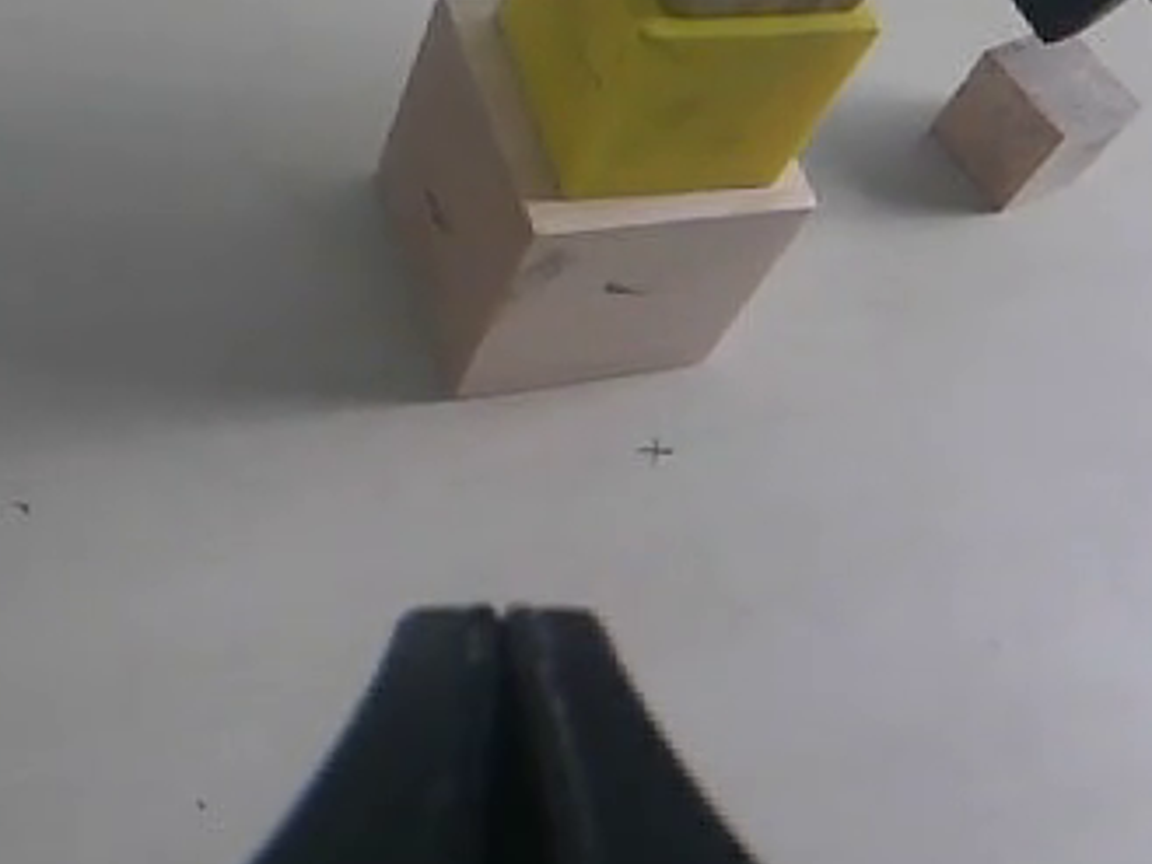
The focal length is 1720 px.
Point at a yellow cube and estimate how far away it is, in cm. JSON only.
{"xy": [656, 103], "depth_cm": 38.7}
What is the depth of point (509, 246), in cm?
41.9
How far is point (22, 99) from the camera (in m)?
0.484
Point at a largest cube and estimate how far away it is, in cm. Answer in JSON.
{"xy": [547, 288], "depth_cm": 42.7}
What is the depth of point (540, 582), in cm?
44.0
